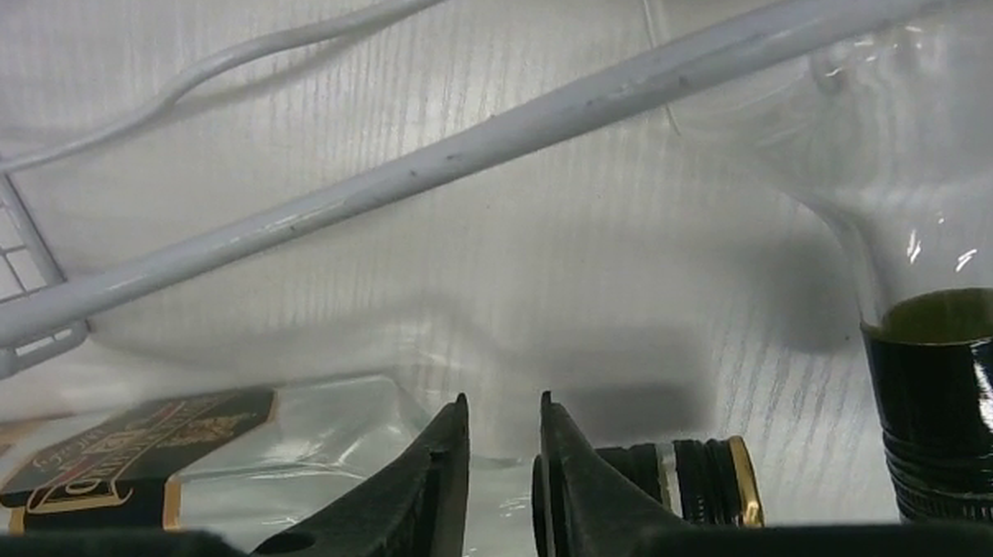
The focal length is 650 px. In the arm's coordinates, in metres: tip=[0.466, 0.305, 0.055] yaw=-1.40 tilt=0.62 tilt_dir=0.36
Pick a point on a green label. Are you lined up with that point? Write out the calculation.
Green label: pixel (104, 475)
Spot straight below the gripper: (525, 367)
Gap right in the image ≈ -0.089 m
Gap up in the image ≈ -0.010 m
Image right, in the arm's axes = (cos(yaw), sin(yaw)) = (cos(-1.40), sin(-1.40)) = (0.170, -0.985)
Image up, in the arm's axes = (-sin(yaw), cos(yaw)) = (0.985, 0.170)
Move = gap right × image right + gap up × image up = -0.089 × (0.170, -0.985) + (-0.010) × (0.985, 0.170) = (-0.025, 0.086) m
Goal = tip + move = (0.466, 0.305) + (-0.025, 0.086) = (0.441, 0.391) m
Distance to move = √((-0.025)² + 0.086²) = 0.090 m
Lined up (within 0.02 m)? 0.090 ≥ 0.02, so no
